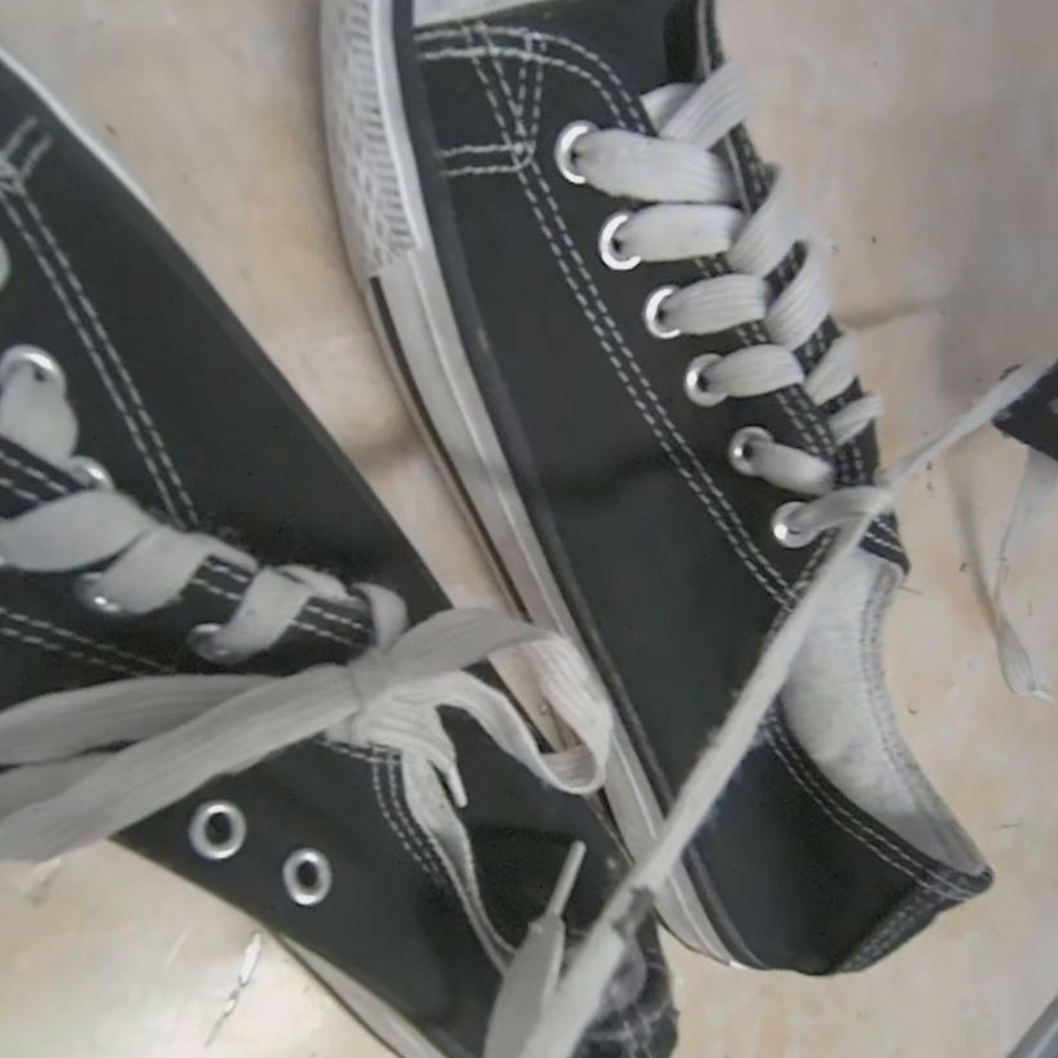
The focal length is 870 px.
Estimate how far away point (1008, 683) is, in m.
0.307
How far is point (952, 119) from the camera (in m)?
0.277
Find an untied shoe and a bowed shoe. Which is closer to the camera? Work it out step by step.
Untied shoe: pixel (596, 462), depth ≈ 17.6 cm
Bowed shoe: pixel (45, 518), depth ≈ 11.9 cm
Depths: 11.9 < 17.6
Closer: bowed shoe
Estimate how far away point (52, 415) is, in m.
0.119
